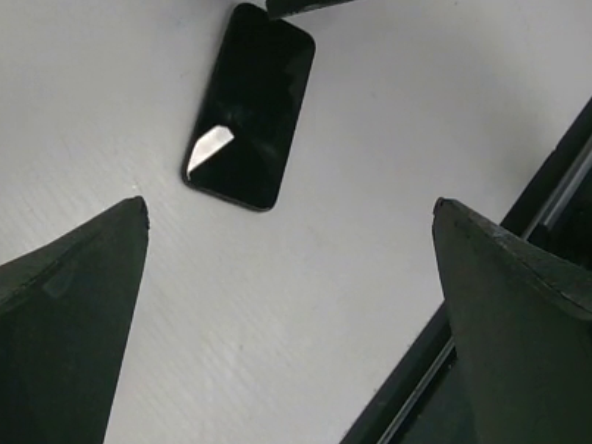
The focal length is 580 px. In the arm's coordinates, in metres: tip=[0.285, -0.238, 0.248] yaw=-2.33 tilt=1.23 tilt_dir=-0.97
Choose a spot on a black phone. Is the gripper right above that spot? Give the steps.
Black phone: pixel (244, 128)
Going straight down, the gripper lands at: (88, 268)
Gap right in the picture: about 0.095 m
Gap up in the picture: about 0.101 m
Picture right, in the arm's axes = (cos(yaw), sin(yaw)) = (cos(-2.33), sin(-2.33)) = (-0.688, -0.725)
Picture up, in the arm's axes = (-sin(yaw), cos(yaw)) = (0.725, -0.688)
Move = gap right * picture right + gap up * picture up = 0.095 * (-0.688, -0.725) + 0.101 * (0.725, -0.688) = (0.008, -0.138) m
Goal = tip + move = (0.285, -0.238) + (0.008, -0.138) = (0.293, -0.376) m
Distance to move = sqrt(0.008^2 + (-0.138)^2) = 0.138 m
Lined up (within 0.02 m)? 0.138 >= 0.02, so no
